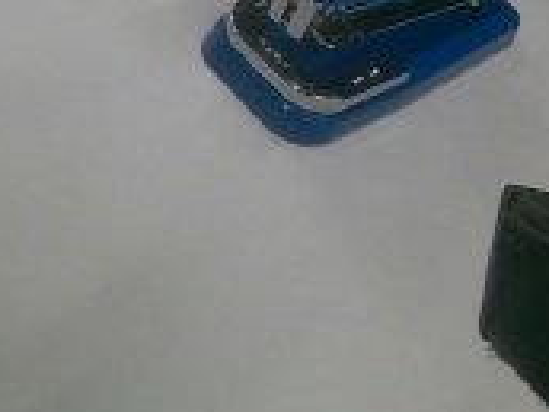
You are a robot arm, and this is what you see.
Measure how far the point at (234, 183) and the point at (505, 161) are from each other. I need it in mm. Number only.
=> 101
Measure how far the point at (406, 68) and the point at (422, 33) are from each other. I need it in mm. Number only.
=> 25
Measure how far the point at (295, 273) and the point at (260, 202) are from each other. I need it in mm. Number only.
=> 24
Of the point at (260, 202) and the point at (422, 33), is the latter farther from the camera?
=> yes
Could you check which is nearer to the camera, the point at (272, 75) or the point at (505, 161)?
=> point at (272, 75)
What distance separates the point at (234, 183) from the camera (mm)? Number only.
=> 204
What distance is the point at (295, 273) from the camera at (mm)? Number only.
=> 192
